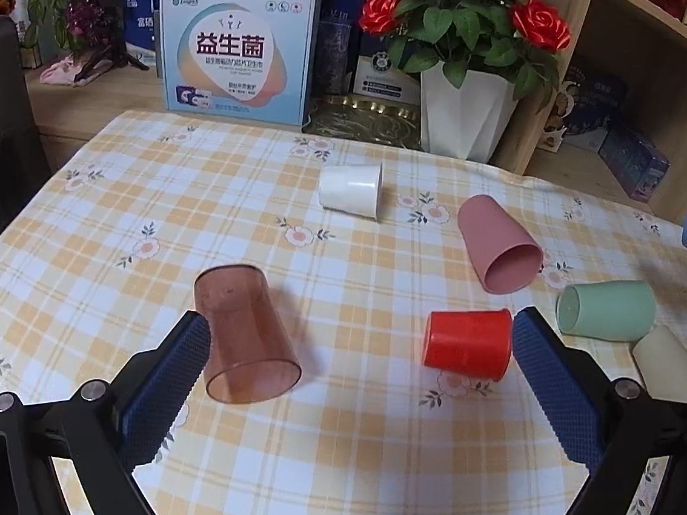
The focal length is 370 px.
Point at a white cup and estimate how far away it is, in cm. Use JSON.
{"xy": [349, 188], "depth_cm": 41.4}
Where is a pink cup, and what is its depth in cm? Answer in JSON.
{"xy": [517, 271], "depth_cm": 39.6}
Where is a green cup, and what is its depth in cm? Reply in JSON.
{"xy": [615, 309], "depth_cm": 31.6}
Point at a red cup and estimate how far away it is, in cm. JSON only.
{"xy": [470, 342], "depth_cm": 27.5}
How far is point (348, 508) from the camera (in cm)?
20.2
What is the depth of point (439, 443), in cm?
25.0
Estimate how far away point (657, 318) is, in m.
0.381
